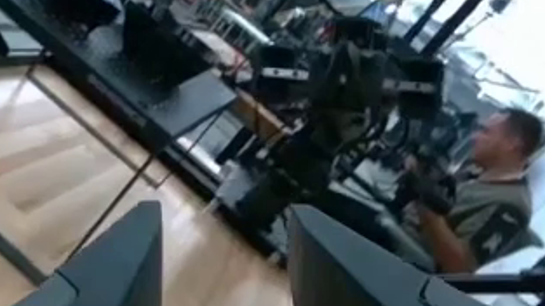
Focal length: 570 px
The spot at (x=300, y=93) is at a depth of 0.609 m.
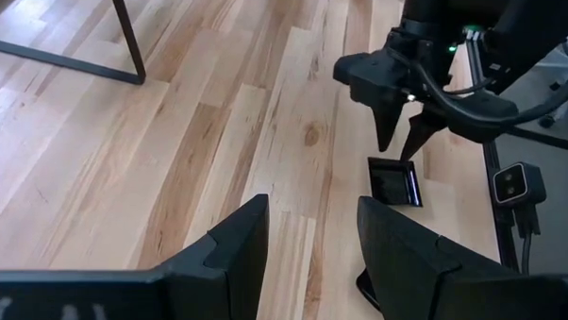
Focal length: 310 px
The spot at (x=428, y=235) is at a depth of 0.075 m.
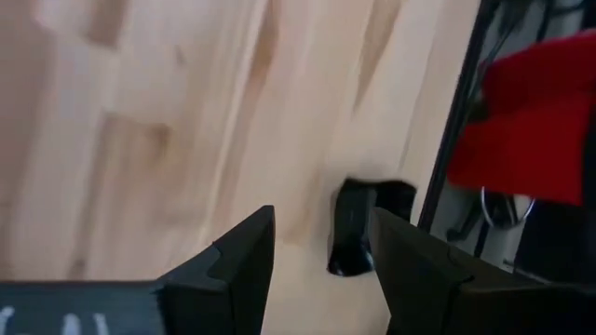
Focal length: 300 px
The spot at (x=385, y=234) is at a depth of 0.091 m.
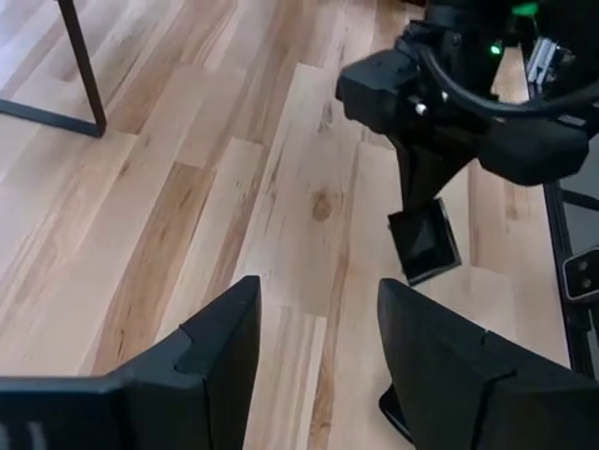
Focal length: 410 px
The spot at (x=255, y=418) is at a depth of 0.298 m.
